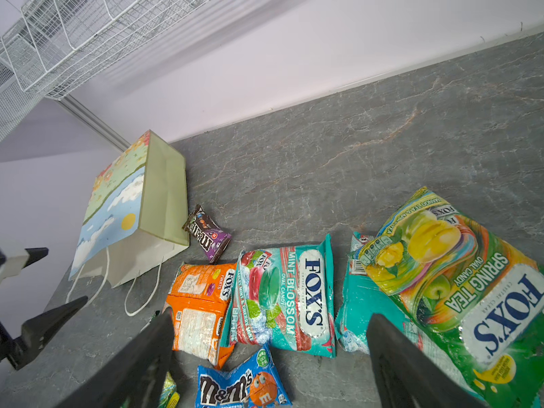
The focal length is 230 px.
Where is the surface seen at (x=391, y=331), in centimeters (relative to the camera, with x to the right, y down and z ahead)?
(4.3, 4.2, 8.4)

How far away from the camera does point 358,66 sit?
45.7 cm

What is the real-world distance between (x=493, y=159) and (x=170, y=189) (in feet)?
1.806

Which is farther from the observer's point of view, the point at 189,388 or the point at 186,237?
the point at 186,237

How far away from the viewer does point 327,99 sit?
49.8 cm

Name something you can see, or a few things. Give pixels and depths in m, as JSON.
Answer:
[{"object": "snacks", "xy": [289, 300], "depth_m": 0.294}]

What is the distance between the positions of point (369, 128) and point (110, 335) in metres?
0.611

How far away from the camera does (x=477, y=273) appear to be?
0.210 m

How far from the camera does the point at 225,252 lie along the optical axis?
16.49 inches

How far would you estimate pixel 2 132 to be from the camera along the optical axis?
0.478 meters

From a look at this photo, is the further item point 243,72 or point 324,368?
point 243,72

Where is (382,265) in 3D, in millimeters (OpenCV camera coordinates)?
(114, 59, 240)

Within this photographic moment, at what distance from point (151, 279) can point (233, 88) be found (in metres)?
0.456

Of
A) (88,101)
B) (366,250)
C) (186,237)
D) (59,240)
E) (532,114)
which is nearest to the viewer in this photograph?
(366,250)

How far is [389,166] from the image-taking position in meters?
0.357

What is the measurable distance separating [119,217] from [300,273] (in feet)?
1.146

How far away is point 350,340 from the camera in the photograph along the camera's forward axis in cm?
24.9

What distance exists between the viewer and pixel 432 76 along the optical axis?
40.4cm
